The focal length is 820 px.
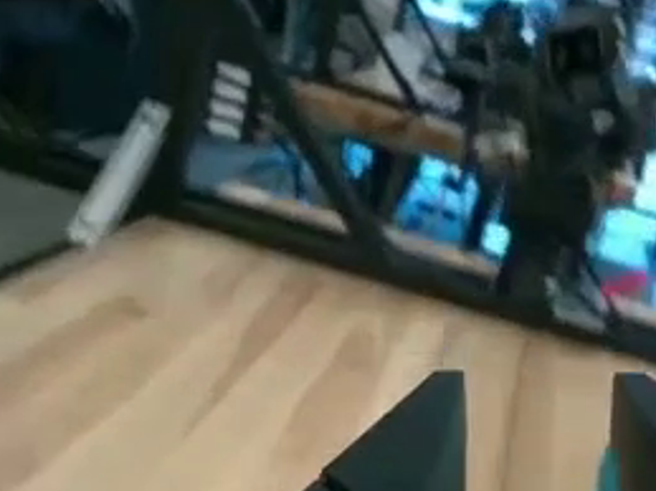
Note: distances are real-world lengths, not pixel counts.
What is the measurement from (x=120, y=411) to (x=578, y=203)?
0.418 metres

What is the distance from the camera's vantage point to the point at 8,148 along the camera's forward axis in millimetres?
877

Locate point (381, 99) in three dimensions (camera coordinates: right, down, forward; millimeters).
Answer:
(127, -328, 1886)

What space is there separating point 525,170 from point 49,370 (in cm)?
34.6

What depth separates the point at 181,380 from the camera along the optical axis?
54.9cm

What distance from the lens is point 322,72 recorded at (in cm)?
208.7

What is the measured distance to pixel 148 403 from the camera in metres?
0.516

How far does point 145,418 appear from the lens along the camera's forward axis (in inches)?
19.69

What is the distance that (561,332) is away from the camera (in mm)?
756

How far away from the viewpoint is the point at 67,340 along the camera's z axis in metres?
0.569

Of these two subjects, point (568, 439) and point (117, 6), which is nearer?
point (568, 439)

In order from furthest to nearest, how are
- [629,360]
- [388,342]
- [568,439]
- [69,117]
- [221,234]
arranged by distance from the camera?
[69,117] → [221,234] → [629,360] → [388,342] → [568,439]

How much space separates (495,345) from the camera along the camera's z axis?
0.708m

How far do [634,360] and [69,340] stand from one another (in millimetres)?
483

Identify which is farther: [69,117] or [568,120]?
[69,117]

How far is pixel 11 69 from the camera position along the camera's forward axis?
908mm

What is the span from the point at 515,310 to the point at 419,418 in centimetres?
69.7

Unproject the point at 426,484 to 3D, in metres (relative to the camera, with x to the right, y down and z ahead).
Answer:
(0.009, 0.021, 0.072)

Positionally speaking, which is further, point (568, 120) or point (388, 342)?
point (388, 342)

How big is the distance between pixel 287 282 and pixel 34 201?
26.9cm

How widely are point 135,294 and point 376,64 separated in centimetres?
160.7

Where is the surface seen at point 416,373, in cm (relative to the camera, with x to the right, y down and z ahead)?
(6.9, 9.7, 62.3)

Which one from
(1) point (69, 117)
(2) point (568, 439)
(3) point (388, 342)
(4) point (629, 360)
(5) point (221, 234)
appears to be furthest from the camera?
(1) point (69, 117)
